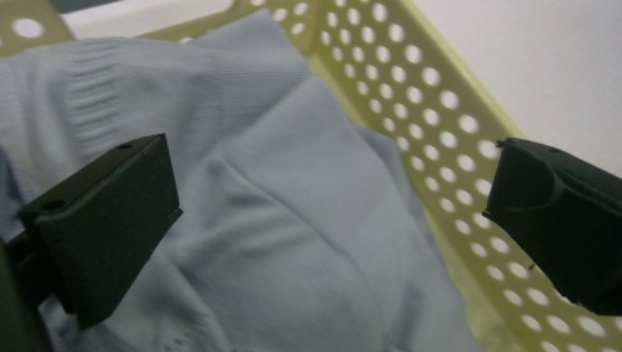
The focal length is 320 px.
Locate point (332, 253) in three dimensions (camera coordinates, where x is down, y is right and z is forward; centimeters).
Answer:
(3.0, 0.8, 12.6)

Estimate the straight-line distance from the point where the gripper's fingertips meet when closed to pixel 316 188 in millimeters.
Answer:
30

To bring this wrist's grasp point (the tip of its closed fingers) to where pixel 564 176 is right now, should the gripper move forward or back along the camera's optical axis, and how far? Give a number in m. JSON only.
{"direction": "back", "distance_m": 0.040}

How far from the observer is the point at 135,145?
0.251 feet

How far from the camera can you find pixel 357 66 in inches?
7.87

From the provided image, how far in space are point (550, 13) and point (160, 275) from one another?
0.40m

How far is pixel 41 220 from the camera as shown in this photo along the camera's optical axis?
0.168 ft

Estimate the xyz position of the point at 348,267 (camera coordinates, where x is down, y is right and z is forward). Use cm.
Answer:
(3.6, 1.5, 12.6)

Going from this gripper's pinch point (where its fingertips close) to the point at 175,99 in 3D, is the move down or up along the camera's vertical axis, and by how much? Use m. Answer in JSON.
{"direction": "up", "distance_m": 0.028}

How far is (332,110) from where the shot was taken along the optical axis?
147 millimetres

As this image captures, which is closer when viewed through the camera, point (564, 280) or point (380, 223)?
point (564, 280)

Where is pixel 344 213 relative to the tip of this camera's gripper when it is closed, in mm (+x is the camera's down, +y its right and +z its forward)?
(20, 9, 28)

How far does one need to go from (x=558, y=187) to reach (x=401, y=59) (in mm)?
120

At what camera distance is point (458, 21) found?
0.28 m

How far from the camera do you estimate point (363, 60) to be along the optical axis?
0.19 metres

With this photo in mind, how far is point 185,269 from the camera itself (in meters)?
0.12

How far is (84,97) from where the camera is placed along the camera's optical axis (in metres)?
0.12

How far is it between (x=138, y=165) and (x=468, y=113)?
14.0cm

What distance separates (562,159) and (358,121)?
15.0cm

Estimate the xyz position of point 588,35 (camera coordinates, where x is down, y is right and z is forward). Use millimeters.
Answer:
(-136, 270, 308)

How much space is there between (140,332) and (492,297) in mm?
183

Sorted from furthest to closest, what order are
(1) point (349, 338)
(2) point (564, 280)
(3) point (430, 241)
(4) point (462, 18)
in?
(4) point (462, 18)
(3) point (430, 241)
(1) point (349, 338)
(2) point (564, 280)

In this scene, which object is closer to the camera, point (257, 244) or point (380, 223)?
point (257, 244)

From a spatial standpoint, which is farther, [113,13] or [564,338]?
[113,13]

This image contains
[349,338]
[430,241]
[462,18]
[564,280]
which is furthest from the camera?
[462,18]

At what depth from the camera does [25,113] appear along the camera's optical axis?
0.12m

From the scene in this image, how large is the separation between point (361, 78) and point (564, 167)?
14.7cm
